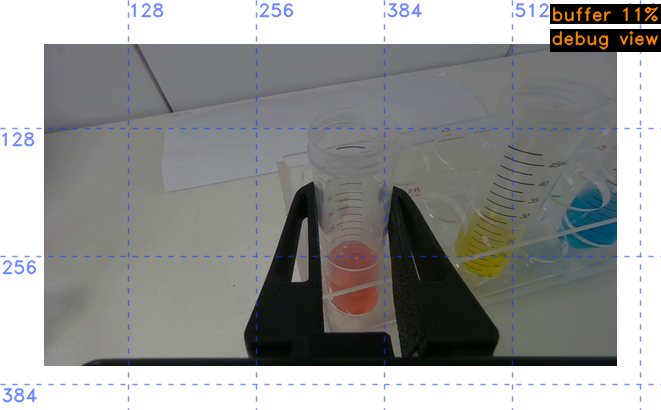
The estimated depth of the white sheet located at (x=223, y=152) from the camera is 26.0 cm.
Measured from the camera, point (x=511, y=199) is 11.7 cm away.
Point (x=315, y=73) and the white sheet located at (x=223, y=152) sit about 13.5 cm from each other.
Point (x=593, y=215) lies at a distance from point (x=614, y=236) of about 2.0 cm.
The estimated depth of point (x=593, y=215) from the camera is 15.6 cm.
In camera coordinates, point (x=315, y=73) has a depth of 31.4 cm.
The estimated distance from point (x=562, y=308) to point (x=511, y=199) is 11.3 cm.
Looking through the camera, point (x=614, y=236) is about 16.0 cm away.
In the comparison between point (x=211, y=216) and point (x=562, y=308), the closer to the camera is point (x=562, y=308).
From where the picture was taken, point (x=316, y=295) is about 7.7 cm away.
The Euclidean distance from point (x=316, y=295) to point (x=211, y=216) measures 17.1 cm.
